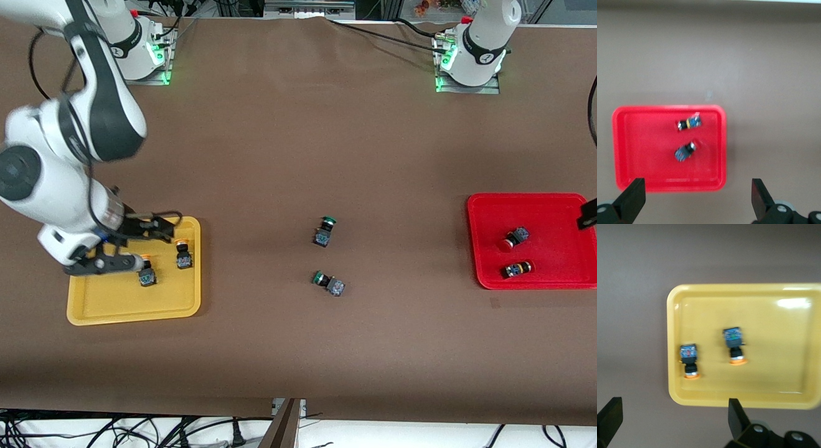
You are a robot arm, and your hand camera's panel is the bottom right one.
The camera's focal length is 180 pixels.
Prompt: left shift needed to align gripper with the tray seen at [781, 340]?
Response: nope

Prompt: Which way in the onboard image, up or down, gets the tool pointing at the tray seen at [781, 340]? Reply in plain English.
Response: Camera frame says up.

Prompt: Along the approach vector, what's the offset from the TCP to the tray seen at [781, 340] (cm)? Reply in plain English.
Response: 23.5cm.

